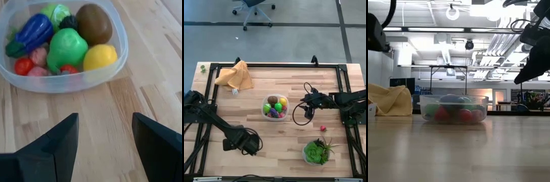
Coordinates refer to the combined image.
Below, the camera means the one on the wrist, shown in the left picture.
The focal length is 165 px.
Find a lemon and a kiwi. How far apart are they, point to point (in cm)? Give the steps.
Lemon: at (99, 57), depth ≈ 20.5 cm
Kiwi: at (94, 22), depth ≈ 22.5 cm
Offset in the image plane ≈ 5.2 cm
Depth offset = 22.5 - 20.5 = 2.0 cm
Straight-line distance = √(offset in the image plane² + depth offset²) = √(5.2² + 2.0²) = 5.6 cm
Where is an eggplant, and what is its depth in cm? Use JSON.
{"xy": [32, 31], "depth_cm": 20.6}
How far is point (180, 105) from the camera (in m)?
0.225
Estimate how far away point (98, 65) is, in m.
0.205
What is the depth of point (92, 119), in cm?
21.0
